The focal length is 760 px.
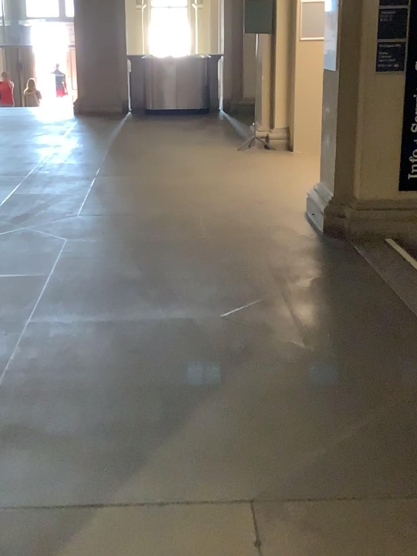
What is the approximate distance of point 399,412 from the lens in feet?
10.2

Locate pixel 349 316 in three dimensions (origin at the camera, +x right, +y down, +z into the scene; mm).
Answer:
(743, 197, 4074)

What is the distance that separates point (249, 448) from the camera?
2.86m

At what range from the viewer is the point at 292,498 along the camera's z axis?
2.58 meters

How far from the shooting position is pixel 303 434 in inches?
116

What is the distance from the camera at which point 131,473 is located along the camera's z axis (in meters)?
2.71

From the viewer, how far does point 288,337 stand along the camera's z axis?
381 centimetres

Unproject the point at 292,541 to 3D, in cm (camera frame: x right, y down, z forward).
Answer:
(25, 79, 238)

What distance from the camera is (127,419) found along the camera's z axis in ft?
10.0

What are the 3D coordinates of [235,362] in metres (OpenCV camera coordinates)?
(0.12, 0.38, 3.54)

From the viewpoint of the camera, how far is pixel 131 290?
444 cm

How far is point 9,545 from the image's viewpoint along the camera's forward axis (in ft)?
7.72
